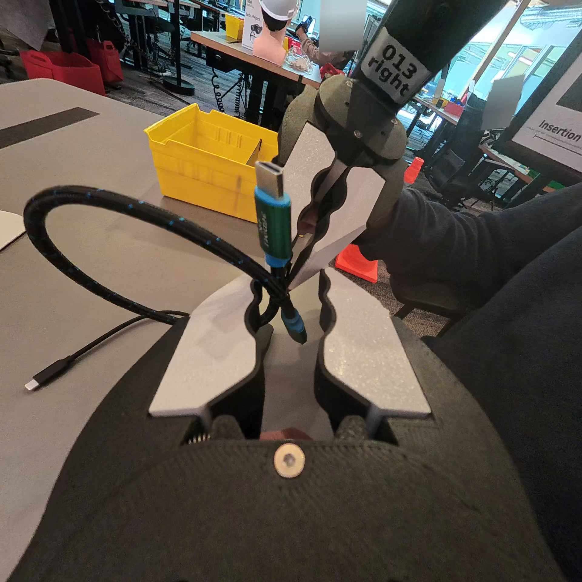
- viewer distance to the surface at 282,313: 5.5 inches.
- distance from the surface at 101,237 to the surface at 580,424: 20.9 inches.
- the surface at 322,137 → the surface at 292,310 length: 4.4 inches.
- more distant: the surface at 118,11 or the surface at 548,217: The surface at 118,11.
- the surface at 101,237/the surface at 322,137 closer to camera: The surface at 322,137.
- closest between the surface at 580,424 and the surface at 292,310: The surface at 292,310.
